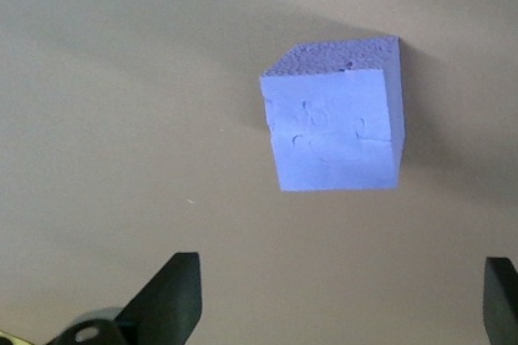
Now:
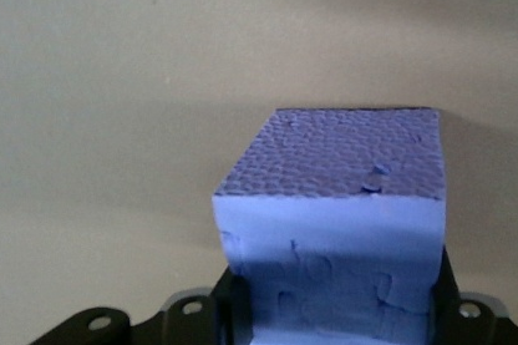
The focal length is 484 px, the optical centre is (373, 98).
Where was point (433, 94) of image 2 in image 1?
[411, 37]
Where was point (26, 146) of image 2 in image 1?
[145, 22]
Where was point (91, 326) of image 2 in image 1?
on the gripper
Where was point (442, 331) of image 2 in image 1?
on the gripper
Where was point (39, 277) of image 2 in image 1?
[130, 113]
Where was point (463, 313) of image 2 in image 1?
on the gripper
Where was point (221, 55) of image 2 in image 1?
out of view
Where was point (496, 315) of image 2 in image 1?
on the gripper
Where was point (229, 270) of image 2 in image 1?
on the gripper
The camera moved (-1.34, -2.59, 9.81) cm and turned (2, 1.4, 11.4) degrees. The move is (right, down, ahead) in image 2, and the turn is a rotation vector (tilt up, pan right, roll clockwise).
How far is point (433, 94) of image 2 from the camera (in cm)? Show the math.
Same point in image 1: (411, 37)
Lens distortion: small
Without the rotation = (411, 37) rotated by (-2, -1.4, -11.4) degrees = (388, 49)
Parallax in x = 388 - 433 = -45 px
Pixels from centre = 388 - 373 = 15 px
Depth = (focal length × move right - pixels from centre × move ahead) / parallax = (484 × (-1.34) - 15 × 9.81) / (-45) = (-648.56 - 147.15) / (-45) = -795.71 / (-45) = 17.7 cm
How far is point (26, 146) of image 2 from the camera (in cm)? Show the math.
Same point in image 1: (145, 22)
Lens distortion: small
Without the rotation = (145, 22) rotated by (-2, -1.4, -11.4) degrees = (122, 86)
Parallax in x = 122 - 26 = 96 px
Pixels from centre = 122 - 373 = -251 px
Depth = (focal length × move right - pixels from centre × move ahead) / parallax = (484 × (-1.34) - (-251) × 9.81) / 96 = (-648.56 - (-2462.31)) / 96 = 1813.75 / 96 = 18.9 cm
